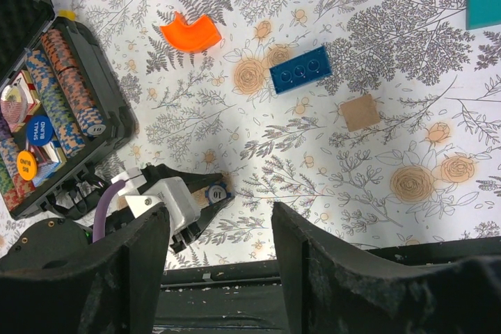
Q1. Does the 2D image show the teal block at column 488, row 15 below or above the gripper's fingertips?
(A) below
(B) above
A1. B

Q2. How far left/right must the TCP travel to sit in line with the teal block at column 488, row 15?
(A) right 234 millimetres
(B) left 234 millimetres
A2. A

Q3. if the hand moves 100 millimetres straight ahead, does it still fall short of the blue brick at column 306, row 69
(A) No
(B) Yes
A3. B

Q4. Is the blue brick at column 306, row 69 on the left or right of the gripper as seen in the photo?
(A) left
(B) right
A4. B

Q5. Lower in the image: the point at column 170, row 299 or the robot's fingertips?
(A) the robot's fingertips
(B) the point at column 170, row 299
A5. B

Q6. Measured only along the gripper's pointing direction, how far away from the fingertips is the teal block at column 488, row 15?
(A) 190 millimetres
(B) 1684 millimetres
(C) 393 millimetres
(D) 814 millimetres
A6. A

